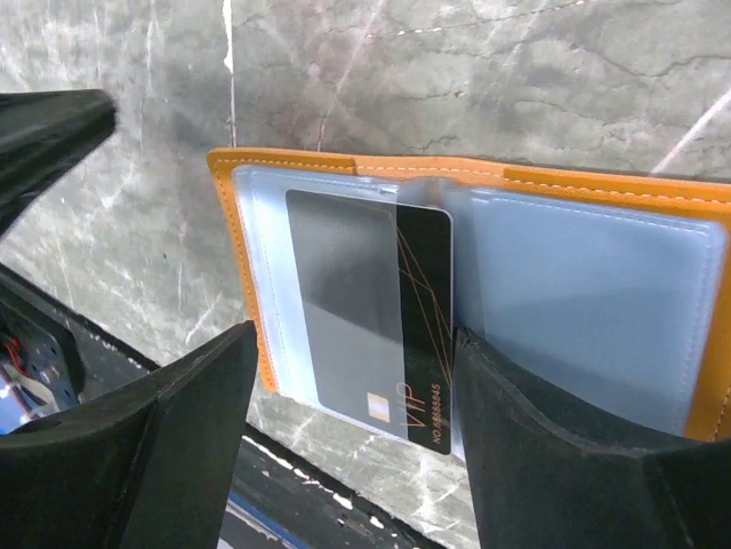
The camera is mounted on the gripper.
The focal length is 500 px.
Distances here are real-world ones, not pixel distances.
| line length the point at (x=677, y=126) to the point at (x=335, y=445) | 17.5 centimeters |
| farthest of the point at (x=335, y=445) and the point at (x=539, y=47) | the point at (x=335, y=445) |
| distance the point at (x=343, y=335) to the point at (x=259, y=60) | 9.0 centimeters |
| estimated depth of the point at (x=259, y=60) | 15.0 centimeters |
